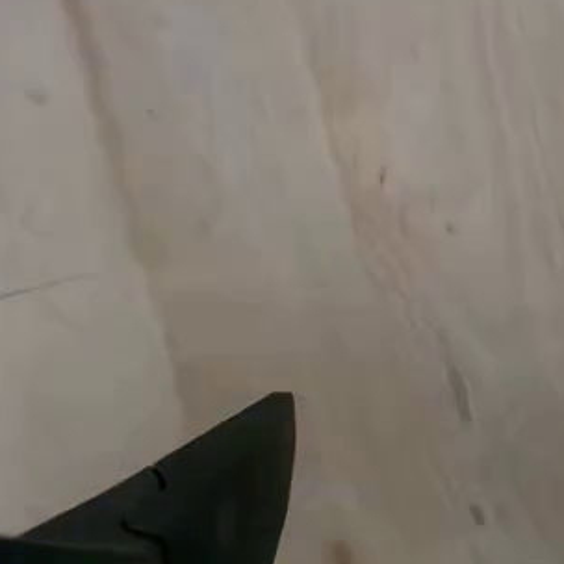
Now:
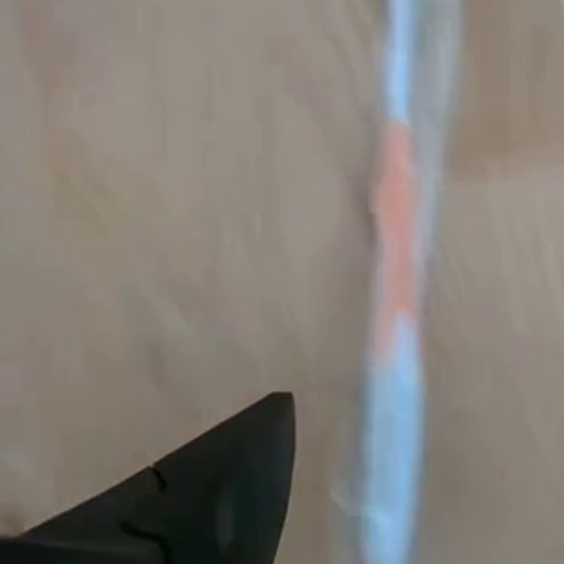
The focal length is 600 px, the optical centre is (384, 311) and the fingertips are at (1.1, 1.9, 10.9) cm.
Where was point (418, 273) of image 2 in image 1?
out of view
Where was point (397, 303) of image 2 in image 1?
out of view
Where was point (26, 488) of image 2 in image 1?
[357, 526]
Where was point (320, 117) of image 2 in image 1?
out of view
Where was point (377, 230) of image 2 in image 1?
out of view
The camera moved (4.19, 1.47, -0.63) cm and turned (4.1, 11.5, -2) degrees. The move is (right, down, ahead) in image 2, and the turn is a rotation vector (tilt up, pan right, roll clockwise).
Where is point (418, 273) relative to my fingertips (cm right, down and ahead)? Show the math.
Same point in image 1: out of view, so can't triangulate
Estimated depth ≈ 15.4 cm
Right of the camera = (x - centre x) × depth / focal length = (418 - 384) × 15.4 / 600 = 0.9 cm
Down from the camera = (y - centre y) × depth / focal length = (273 - 311) × 15.4 / 600 = -1.0 cm
Offset = (right, down, depth) - fingertips = (0.9, -1.0, 15.4) - (1.1, 1.9, 10.9) = (-0.2, -2.9, 4.5) cm
Between the fingers? no
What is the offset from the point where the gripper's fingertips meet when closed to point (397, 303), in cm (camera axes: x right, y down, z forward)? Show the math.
Same point in image 1: out of view, so can't triangulate
Estimated depth ≈ 15.2 cm
Right of the camera = (x - centre x) × depth / focal length = (397 - 384) × 15.2 / 600 = 0.3 cm
Down from the camera = (y - centre y) × depth / focal length = (303 - 311) × 15.2 / 600 = -0.2 cm
Offset = (right, down, depth) - fingertips = (0.3, -0.2, 15.2) - (1.1, 1.9, 10.9) = (-0.8, -2.1, 4.3) cm
Between the fingers? no
